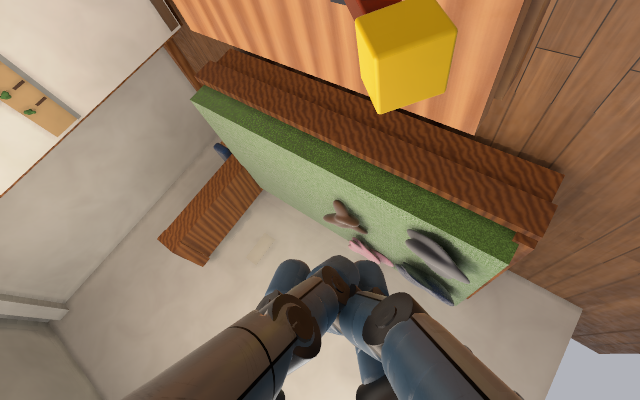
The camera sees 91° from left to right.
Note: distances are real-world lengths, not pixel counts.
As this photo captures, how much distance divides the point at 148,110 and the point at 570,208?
11.019 feet

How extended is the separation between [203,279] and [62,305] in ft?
4.992

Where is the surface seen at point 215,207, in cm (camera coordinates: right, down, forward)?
(-91.4, 6.6, 274.9)

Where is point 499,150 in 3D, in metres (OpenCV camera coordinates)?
(0.827, -0.228, 1.448)

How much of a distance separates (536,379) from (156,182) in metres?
3.827

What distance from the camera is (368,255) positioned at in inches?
93.20

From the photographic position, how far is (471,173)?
1.395 meters

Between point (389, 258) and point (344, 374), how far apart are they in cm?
98.1

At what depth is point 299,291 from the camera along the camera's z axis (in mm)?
93

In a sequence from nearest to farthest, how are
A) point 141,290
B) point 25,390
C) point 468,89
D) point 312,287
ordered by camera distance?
point 312,287, point 468,89, point 25,390, point 141,290

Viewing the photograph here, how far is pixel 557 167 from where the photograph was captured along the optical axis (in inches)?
54.89

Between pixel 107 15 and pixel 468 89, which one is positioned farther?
pixel 107 15

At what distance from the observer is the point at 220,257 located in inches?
122.22

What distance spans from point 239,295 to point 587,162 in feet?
8.695

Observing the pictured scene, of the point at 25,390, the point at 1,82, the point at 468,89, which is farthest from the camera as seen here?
the point at 25,390

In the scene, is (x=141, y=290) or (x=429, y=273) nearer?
(x=429, y=273)

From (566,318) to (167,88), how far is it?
12.834ft

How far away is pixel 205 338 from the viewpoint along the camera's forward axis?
278.5 centimetres

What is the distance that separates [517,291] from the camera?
244.7cm

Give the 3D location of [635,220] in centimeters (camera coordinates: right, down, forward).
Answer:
(138.0, 9.0, 137.4)

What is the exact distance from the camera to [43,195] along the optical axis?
2.632 metres

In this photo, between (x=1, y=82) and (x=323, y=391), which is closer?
(x=1, y=82)

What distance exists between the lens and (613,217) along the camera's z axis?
1.434 metres
